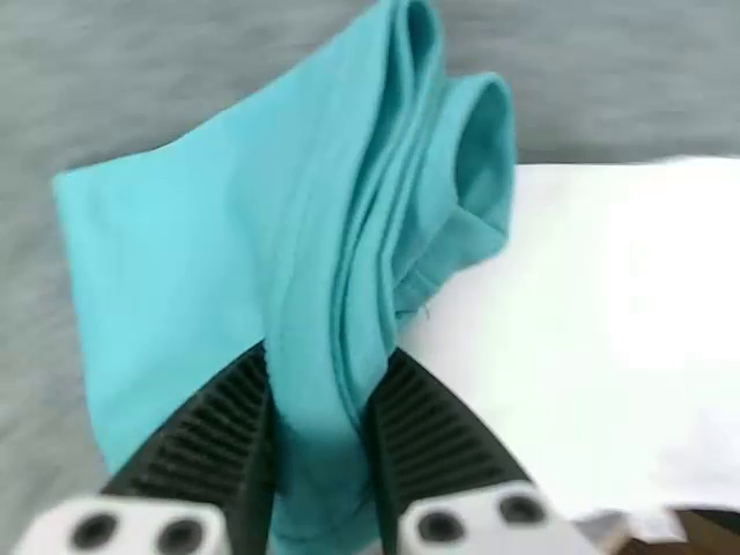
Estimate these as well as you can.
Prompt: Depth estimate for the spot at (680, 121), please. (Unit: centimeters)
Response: It's roughly 21.1 centimeters from the lens.

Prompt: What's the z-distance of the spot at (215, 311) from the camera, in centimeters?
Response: Close to 15.2 centimeters.

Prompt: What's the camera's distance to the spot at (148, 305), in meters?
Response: About 0.162 meters.

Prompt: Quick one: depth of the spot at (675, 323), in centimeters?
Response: Roughly 20.1 centimeters from the viewpoint.

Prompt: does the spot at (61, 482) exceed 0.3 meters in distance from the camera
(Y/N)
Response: N

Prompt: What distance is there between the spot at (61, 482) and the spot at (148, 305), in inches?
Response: The distance is about 3.9 inches.

